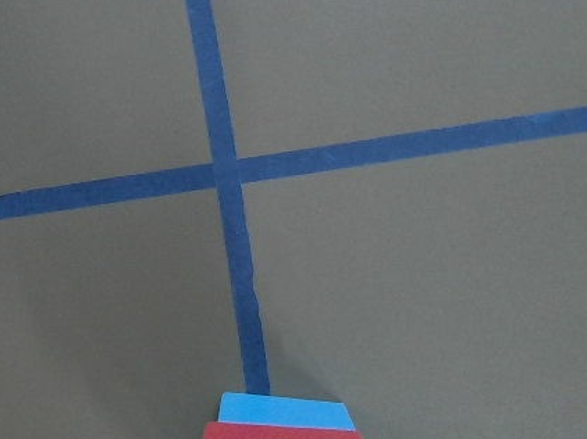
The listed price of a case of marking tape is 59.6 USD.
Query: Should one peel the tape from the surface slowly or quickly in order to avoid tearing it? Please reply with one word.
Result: Slowly
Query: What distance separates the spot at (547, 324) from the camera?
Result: About 0.267 meters.
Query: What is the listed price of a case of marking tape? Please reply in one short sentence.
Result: The listed price is 59.6 USD.
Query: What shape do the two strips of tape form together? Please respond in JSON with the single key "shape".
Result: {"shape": "cross"}
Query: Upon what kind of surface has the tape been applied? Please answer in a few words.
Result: A plain grey, flat surface.
